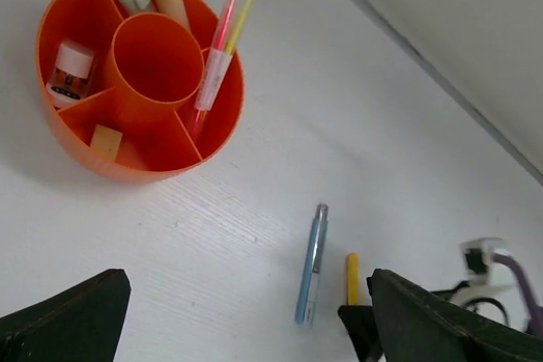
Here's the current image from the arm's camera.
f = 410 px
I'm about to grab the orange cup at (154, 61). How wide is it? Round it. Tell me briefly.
About 7 centimetres, judging by the image.
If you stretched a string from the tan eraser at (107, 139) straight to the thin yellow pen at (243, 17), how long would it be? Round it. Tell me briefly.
Estimated: 14 centimetres.
